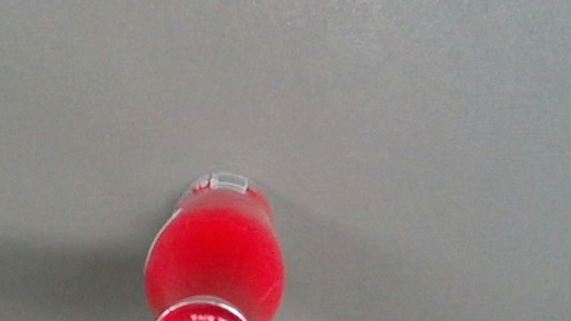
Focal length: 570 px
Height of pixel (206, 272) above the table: 0.148 metres
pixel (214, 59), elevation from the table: 0.000 metres
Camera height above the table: 0.301 metres
